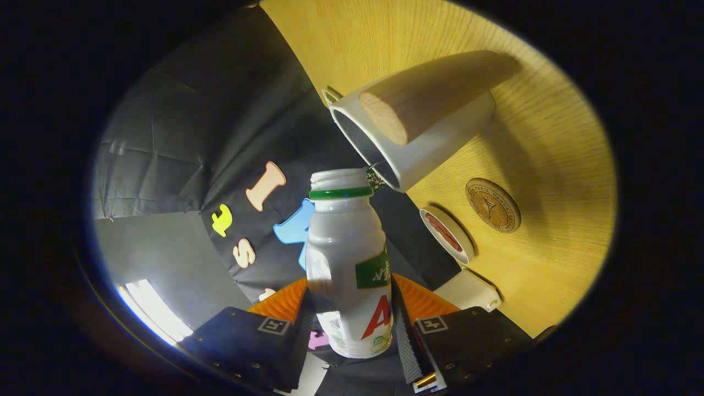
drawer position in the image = not in this picture
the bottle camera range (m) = 0.09
